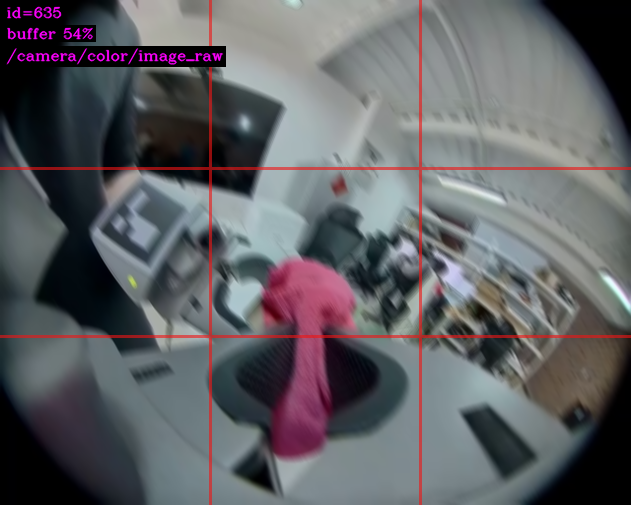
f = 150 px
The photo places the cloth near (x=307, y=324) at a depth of 9.5 centimeters.
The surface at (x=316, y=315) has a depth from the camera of 9.8 centimeters.
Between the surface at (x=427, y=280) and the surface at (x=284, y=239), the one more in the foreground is the surface at (x=284, y=239).
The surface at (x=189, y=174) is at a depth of 72.7 centimeters.
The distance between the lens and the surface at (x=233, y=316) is 11.2 centimeters.
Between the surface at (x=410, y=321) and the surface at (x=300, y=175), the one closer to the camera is the surface at (x=410, y=321).
